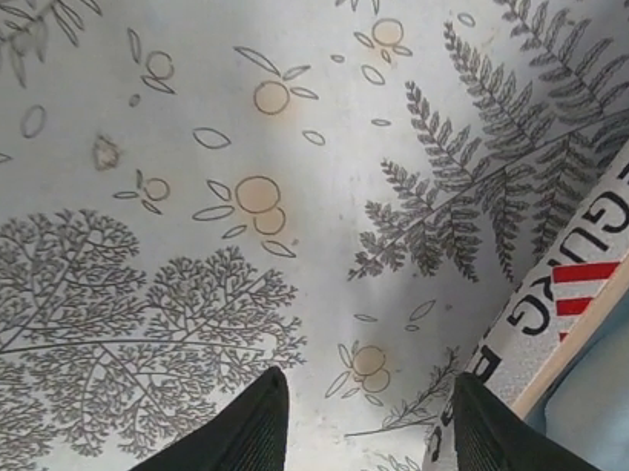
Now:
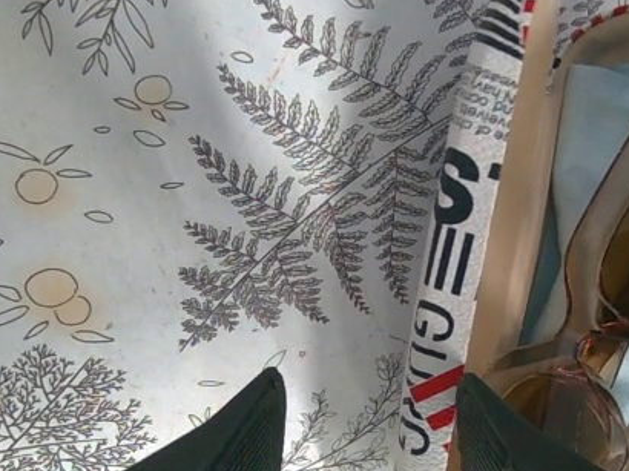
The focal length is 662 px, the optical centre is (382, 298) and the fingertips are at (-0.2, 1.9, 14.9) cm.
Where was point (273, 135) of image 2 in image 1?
[474, 96]
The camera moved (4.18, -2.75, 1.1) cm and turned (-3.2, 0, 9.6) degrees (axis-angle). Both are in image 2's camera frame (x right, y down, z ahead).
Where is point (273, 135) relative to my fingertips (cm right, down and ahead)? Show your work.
In image 1: (474, 96)
Lens distortion: small
Corrected for the turn = (474, 96) rotated by (3.2, 0, -9.6) degrees = (437, 42)
Shift in x = 437 - 273 = 164 px
Pixels from centre = 437 - 382 = 55 px
Depth = (focal length * move right - pixels from centre * move ahead) / shift = (662 * 4.18 - 55 * 1.1) / 164 = (2767.16 - 60.5) / 164 = 2706.66 / 164 = 16.5 cm
Right of the camera = (x - centre x) * depth / focal length = (273 - 382) * 16.5 / 662 = -2.7 cm
Down from the camera = (y - centre y) * depth / focal length = (135 - 298) * 16.5 / 662 = -4.1 cm
From the fingertips = (right, down, depth) - fingertips = (-2.7, -4.1, 16.5) - (-0.2, 1.9, 14.9) = (-2.5, -6.0, 1.6) cm
Would closing now pinch that exact spot? no
